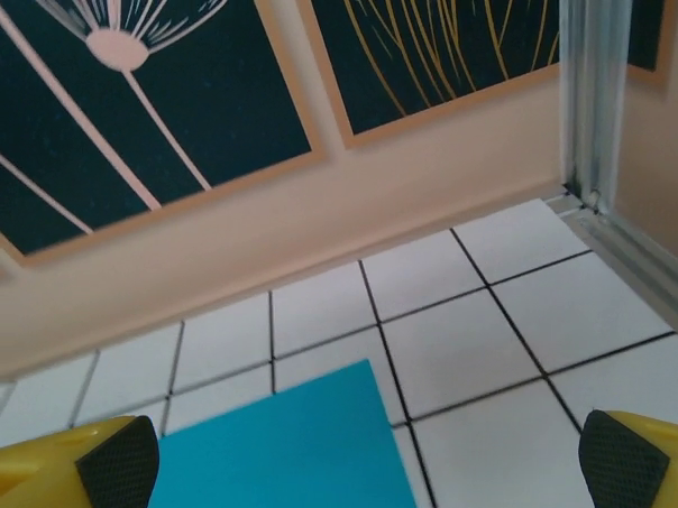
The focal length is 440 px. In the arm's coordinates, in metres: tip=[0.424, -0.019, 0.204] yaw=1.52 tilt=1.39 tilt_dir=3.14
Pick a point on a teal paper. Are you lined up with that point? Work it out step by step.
Teal paper: at (303, 462)
Where the gripper would land if it went straight down: below the image
Offset right in the image: about -0.100 m
Offset up in the image: about 0.113 m
Image right, in the arm's axes = (cos(yaw), sin(yaw)) = (cos(1.52), sin(1.52)) = (0.051, 0.999)
Image up, in the arm's axes = (-sin(yaw), cos(yaw)) = (-0.999, 0.051)
Move = offset right * image right + offset up * image up = -0.100 * (0.051, 0.999) + 0.113 * (-0.999, 0.051) = (-0.118, -0.094) m
Goal = tip + move = (0.424, -0.019) + (-0.118, -0.094) = (0.306, -0.113) m
Length of the move = sqrt((-0.118)^2 + (-0.094)^2) = 0.151 m
Lined up (within 0.02 m)? 0.151 >= 0.02, so no
